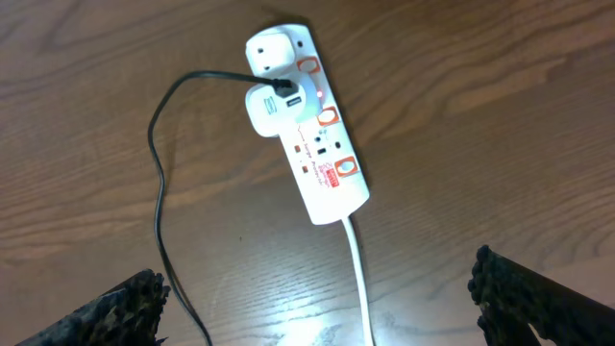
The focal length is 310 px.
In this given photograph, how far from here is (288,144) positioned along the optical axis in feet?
1.045

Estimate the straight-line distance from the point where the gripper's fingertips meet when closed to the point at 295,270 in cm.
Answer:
26.7

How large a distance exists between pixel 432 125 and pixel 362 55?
4.10 inches

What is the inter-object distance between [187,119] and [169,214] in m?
0.115

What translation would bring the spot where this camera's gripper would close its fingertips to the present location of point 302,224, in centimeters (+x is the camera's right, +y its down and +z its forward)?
(-0.2, 2.4, 25.2)

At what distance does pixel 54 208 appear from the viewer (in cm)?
39.2

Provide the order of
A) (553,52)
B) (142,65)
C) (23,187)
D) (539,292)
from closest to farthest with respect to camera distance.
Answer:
(539,292) → (553,52) → (142,65) → (23,187)

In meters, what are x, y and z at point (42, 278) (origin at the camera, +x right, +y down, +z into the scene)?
(-0.339, 0.138, 0.399)

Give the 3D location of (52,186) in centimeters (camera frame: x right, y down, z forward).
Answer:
(-31.9, 2.0, 39.0)

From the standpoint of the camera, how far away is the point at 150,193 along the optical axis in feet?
1.218

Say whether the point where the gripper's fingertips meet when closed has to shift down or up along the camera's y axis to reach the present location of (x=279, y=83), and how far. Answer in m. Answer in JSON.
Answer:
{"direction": "up", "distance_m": 0.106}

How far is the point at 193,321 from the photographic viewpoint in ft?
1.221

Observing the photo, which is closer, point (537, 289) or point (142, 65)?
point (537, 289)

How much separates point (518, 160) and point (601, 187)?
0.261ft

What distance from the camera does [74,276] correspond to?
1.288 ft

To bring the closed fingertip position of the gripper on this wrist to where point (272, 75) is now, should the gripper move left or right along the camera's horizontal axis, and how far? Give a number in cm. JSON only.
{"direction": "left", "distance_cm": 3.2}

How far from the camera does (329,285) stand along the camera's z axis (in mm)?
346

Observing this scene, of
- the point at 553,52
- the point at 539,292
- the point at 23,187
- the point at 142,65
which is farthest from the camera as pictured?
the point at 23,187

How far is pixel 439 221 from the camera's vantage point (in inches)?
12.84

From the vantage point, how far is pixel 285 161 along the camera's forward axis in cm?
34.6

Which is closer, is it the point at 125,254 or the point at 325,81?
the point at 325,81

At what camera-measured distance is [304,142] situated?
31.5 cm

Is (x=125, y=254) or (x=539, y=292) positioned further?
(x=125, y=254)

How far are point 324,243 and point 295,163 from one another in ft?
0.315

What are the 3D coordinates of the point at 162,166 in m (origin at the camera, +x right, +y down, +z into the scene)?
(-0.167, -0.006, 0.367)

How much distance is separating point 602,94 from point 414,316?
28.9 centimetres

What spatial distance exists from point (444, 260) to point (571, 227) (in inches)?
4.98
